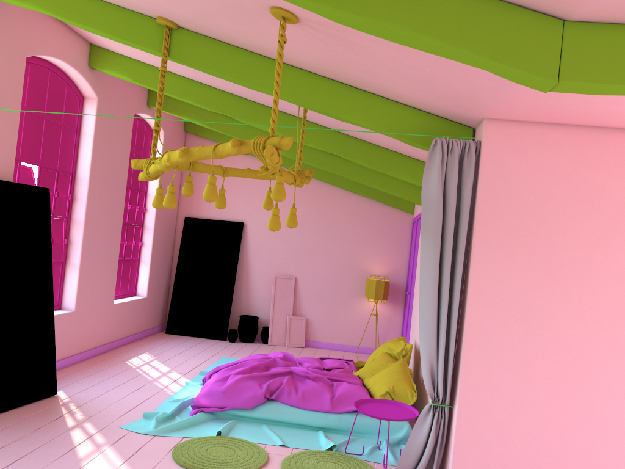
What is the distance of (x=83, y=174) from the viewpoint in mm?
7137

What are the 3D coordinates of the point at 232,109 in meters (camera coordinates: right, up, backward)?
(-0.97, 1.61, -6.61)

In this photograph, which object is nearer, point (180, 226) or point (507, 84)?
point (507, 84)

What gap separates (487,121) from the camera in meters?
4.02

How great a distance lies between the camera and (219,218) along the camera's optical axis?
34.0 ft

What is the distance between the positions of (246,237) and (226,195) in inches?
35.0

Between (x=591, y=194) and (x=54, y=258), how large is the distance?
19.9 ft

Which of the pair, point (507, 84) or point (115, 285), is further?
point (115, 285)

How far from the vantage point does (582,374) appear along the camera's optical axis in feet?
12.8

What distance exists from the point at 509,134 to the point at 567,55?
67.0 inches

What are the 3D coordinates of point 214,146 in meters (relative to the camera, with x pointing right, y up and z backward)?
(-0.65, 0.62, -3.60)

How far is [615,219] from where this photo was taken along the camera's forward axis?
12.8ft

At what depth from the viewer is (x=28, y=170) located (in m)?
6.32

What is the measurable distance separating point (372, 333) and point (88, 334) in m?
4.93

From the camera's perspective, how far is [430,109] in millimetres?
4297

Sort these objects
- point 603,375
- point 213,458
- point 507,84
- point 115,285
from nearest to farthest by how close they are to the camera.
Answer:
point 507,84 → point 603,375 → point 213,458 → point 115,285

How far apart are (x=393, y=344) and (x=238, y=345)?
3.73 metres

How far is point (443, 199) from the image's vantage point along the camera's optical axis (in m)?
4.17

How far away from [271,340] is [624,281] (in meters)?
6.90

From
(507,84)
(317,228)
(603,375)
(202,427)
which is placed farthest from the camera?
(317,228)

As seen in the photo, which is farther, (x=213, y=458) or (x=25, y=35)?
(x=25, y=35)

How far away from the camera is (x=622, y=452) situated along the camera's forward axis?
12.7 feet

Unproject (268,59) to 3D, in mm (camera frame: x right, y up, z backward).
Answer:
(-365, 1516, -4532)
